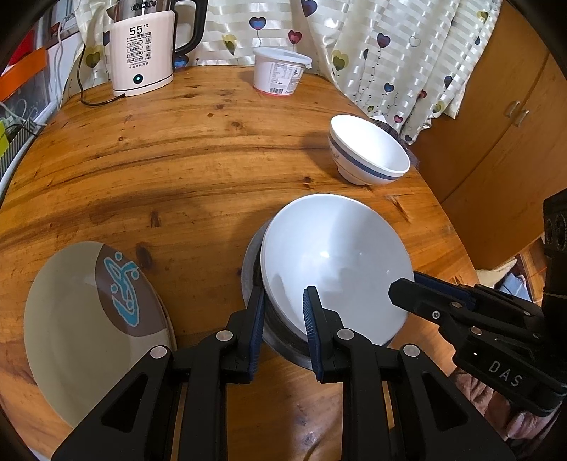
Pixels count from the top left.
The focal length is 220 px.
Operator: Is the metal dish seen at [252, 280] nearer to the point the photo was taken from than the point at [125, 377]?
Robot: Nope
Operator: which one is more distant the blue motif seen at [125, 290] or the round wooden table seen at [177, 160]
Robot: The round wooden table is further.
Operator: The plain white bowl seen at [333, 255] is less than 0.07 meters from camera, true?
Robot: Nope
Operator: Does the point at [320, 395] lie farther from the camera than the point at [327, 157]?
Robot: Nope
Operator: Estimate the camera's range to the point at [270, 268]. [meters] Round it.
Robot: That's 0.12 meters.
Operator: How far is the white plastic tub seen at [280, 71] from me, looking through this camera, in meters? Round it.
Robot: Approximately 0.31 meters.
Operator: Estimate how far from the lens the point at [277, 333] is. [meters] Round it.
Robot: Close to 0.12 meters.
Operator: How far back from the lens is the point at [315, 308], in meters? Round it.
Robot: Close to 0.10 meters.
